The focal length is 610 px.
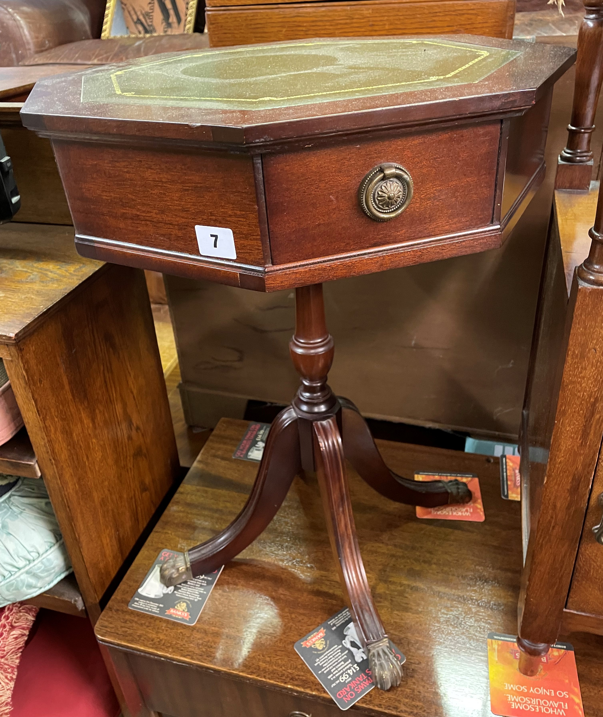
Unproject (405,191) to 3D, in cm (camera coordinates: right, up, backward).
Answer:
(10, 15, -55)

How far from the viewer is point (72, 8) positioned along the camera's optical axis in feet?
6.11

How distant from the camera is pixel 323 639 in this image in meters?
0.88

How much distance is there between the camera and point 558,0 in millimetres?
899

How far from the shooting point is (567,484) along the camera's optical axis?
0.61 m

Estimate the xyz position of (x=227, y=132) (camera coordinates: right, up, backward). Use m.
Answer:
(-0.06, 0.18, -0.48)

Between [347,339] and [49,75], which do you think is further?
[347,339]

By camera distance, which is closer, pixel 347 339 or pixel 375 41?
pixel 375 41

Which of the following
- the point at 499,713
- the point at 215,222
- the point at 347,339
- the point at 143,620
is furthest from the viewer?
the point at 347,339

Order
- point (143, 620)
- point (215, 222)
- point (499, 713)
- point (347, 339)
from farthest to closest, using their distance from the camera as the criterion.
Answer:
point (347, 339)
point (143, 620)
point (499, 713)
point (215, 222)

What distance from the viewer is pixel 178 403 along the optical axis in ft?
5.38

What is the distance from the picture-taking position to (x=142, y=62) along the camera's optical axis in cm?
81

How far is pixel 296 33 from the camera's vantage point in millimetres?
970

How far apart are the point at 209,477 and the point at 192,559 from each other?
0.24 meters

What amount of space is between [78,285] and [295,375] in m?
0.63

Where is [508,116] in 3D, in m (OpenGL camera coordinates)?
(0.19, 0.22, -0.55)

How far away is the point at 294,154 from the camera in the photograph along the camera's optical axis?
51 cm

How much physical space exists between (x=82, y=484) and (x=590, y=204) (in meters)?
0.82

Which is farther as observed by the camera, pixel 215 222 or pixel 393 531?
pixel 393 531

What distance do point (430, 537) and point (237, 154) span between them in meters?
0.76

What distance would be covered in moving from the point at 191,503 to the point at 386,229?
752 millimetres

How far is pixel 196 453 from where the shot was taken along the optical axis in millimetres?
1471

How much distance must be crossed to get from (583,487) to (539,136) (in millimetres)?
403
